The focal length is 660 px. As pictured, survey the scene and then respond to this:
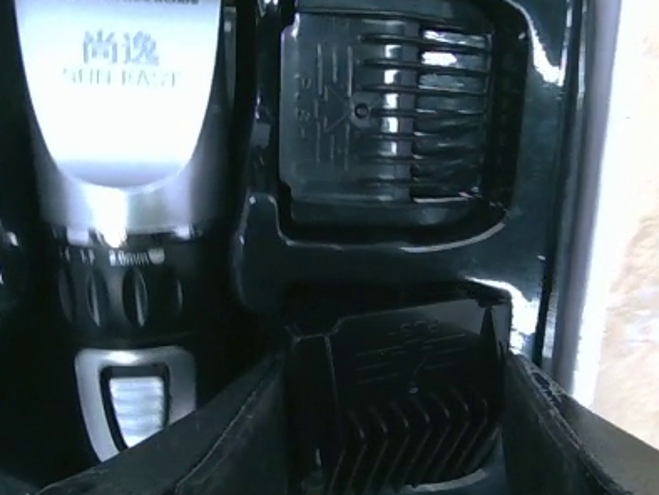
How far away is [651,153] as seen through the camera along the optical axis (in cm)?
19.9

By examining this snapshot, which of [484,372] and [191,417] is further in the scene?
[484,372]

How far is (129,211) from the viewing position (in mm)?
135

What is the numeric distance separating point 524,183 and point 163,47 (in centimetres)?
7.8

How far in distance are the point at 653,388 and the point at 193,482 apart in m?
0.196

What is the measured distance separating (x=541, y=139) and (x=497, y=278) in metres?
0.031

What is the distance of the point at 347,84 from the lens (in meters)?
0.135

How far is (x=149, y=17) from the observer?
0.136m

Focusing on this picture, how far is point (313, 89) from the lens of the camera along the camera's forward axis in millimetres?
136

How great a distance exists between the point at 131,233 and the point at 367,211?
48 millimetres

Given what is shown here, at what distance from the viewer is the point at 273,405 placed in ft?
0.378

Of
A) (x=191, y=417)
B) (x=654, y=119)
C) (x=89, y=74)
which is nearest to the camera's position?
(x=191, y=417)

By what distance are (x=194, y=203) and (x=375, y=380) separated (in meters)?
0.052

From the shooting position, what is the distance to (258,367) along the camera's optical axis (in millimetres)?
133

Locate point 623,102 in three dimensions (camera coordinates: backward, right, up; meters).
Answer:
(-0.132, 0.061, 0.030)

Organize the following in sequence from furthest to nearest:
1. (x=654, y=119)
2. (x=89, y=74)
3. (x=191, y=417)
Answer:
1. (x=654, y=119)
2. (x=89, y=74)
3. (x=191, y=417)

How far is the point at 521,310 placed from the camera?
0.478ft

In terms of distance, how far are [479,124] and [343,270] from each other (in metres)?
0.042

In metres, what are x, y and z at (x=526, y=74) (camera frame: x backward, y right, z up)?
(-0.133, 0.040, 0.035)

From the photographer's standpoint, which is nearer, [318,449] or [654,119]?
[318,449]

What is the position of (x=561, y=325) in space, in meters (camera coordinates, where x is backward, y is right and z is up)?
(-0.146, 0.053, -0.018)

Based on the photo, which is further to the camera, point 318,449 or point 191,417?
point 318,449

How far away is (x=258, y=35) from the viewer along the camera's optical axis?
135 mm
